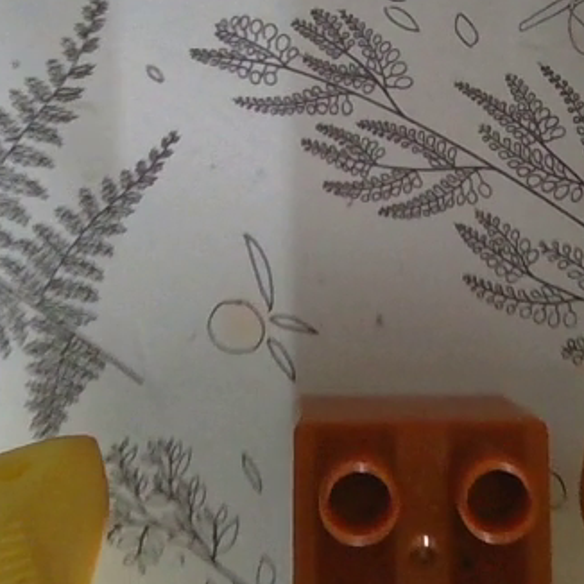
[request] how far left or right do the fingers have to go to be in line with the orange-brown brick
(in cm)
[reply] Right by 0.9 centimeters
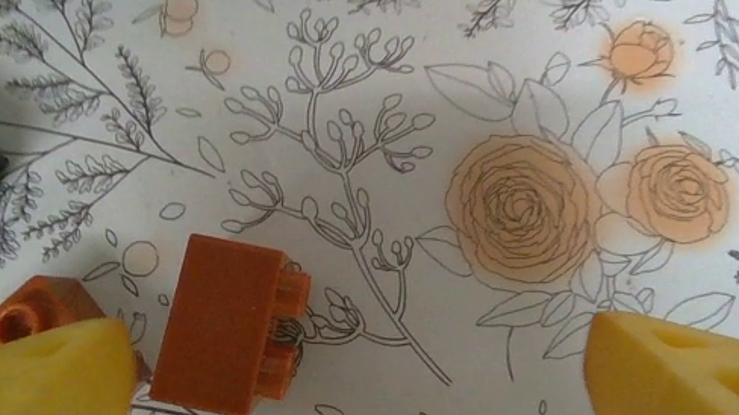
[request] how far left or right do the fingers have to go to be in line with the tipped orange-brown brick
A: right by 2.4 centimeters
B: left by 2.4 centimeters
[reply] B: left by 2.4 centimeters
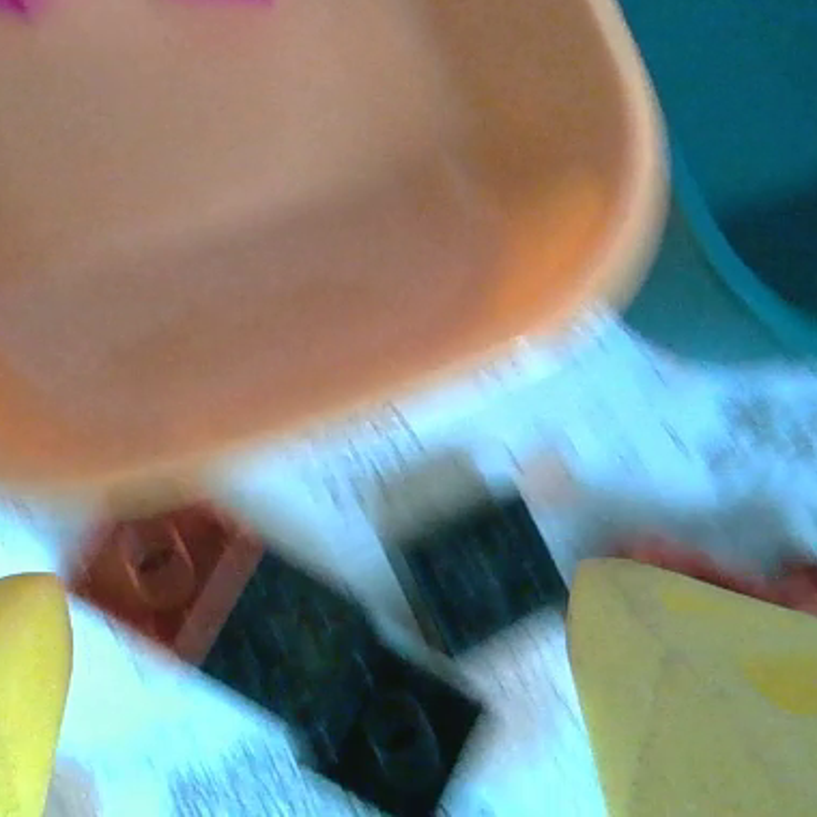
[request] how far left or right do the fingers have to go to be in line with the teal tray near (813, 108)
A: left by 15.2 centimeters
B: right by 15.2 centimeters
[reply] B: right by 15.2 centimeters
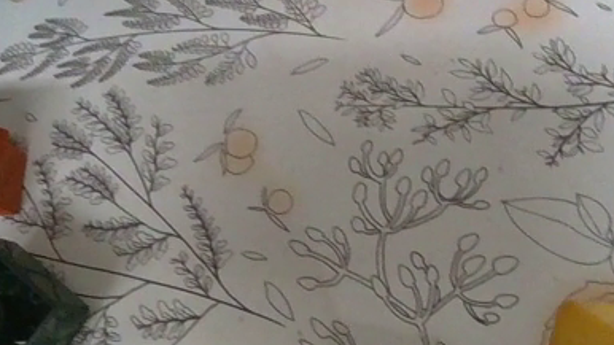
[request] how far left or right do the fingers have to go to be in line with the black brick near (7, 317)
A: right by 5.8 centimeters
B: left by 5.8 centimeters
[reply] B: left by 5.8 centimeters
